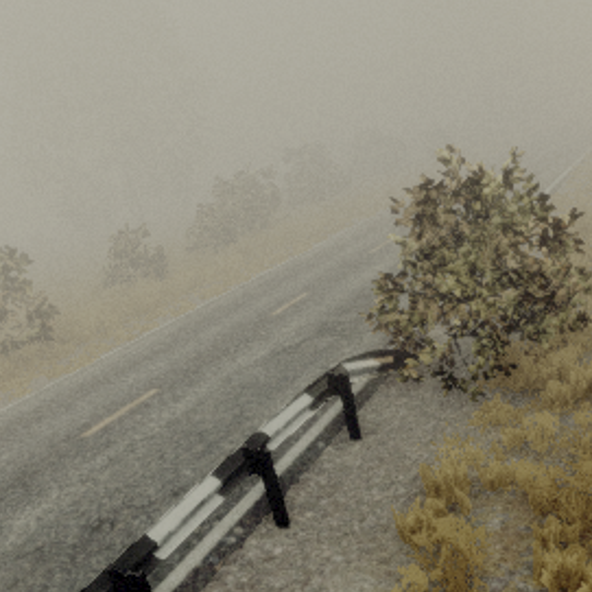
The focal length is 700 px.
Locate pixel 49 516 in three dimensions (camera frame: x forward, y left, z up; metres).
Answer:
(7.64, 2.72, -2.47)

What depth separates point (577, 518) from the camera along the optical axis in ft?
17.0

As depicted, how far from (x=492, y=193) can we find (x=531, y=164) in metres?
28.3

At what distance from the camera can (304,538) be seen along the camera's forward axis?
633cm

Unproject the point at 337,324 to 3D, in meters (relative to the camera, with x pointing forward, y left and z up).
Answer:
(13.19, -0.81, -0.61)

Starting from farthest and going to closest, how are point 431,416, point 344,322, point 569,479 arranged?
point 344,322 > point 431,416 > point 569,479

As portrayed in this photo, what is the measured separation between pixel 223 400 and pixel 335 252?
12.3 meters

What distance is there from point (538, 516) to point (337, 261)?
14752 millimetres

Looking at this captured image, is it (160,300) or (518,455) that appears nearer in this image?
(518,455)

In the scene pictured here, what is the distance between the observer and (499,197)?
8914 mm

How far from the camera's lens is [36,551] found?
690cm

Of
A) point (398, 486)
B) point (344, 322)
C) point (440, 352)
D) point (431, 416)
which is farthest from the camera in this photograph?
point (344, 322)

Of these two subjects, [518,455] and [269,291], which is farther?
[269,291]

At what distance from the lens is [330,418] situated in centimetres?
882

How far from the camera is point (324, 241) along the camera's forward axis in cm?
2600

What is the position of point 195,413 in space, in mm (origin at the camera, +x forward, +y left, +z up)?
(9956, 1402, -1727)

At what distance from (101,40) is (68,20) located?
9.07 feet

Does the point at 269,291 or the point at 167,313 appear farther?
the point at 167,313

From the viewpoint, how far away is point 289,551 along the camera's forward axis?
20.2ft

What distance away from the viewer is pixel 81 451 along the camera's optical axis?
31.2ft
